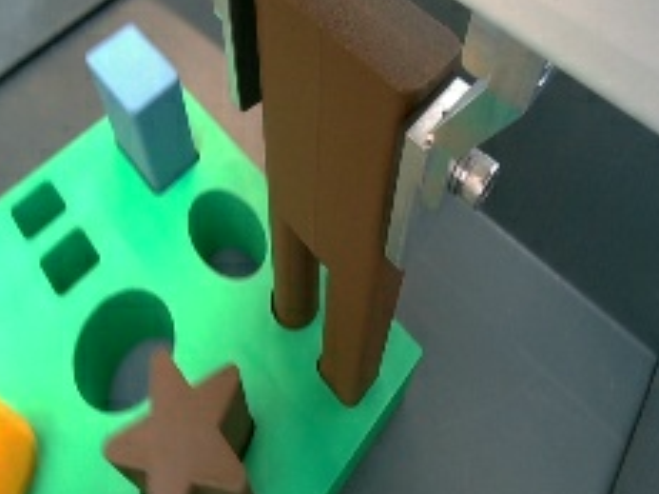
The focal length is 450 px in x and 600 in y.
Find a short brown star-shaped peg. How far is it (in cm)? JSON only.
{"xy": [186, 461], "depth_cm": 16.1}
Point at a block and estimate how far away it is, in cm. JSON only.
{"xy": [141, 92], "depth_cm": 23.9}
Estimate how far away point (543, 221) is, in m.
0.302
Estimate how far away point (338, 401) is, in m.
0.223
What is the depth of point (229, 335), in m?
0.236
